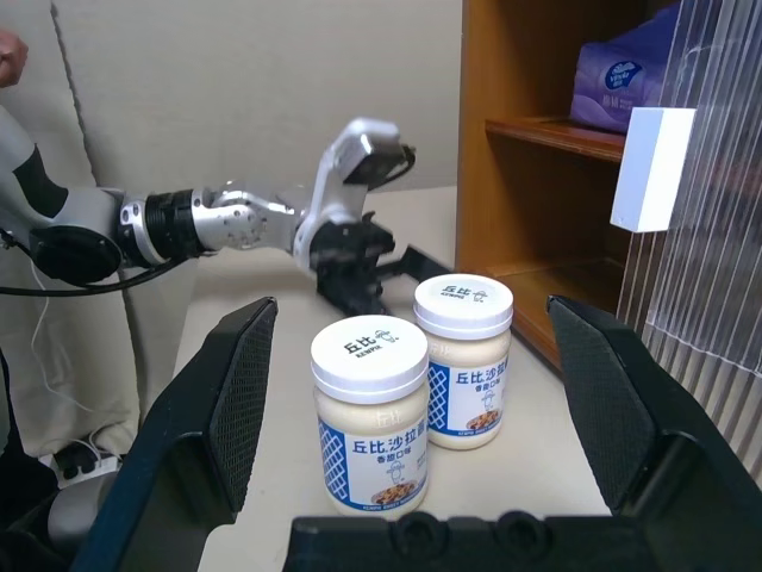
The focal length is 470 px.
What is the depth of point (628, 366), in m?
0.08
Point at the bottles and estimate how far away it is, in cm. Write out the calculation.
Location: (463, 359)
Edge pixels: (463, 274), (463, 449)
Span in pixels = 449 − 274 = 175 px
Real span ≈ 10.0 cm
Distance from the camera = focal length × real span / span in pixels = 470 × 10.0 / 175 = 26.9 cm
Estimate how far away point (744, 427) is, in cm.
19.7
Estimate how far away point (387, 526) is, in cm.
6.2
